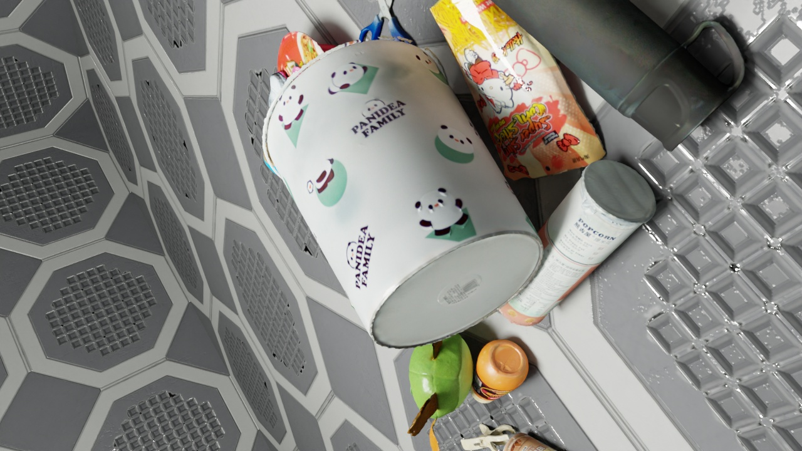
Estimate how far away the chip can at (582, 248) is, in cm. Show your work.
Edges: (500, 310), (643, 177)
Real span across the line of sight ~ 20.0 cm
Apparent span = sqrt((643 - 500)**2 + (310 - 177)**2) = 195 px
Focal length ~ 570 px
Depth = focal length * real span / apparent span = 570 * 20.0 / 195 = 58.5 cm
